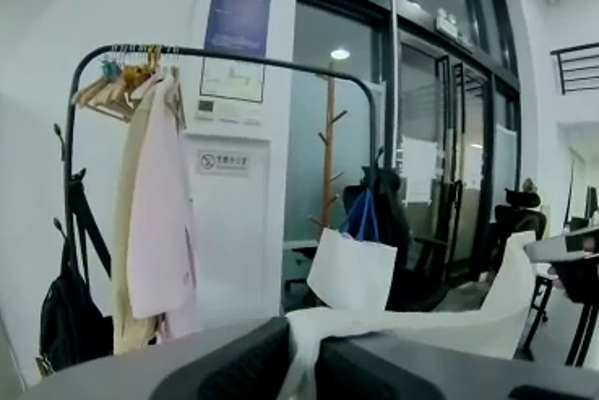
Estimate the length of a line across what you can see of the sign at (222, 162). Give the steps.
Physical size ≈ 25.9 cm
Edges: (196, 161), (250, 164)
Apparent size = √((250 − 196)² + (164 − 161)²) = 54 px
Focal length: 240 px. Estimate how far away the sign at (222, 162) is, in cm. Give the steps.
Depth = focal length × physical size ÷ apparent size = 240 × 25.9 ÷ 54 = 115.1 cm
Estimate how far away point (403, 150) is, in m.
1.902
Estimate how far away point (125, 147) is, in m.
0.453
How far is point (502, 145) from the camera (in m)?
2.496
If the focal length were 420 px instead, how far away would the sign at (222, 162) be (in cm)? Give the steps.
Depth = focal length × physical size ÷ apparent size = 420 × 25.9 ÷ 54 = 201.4 cm
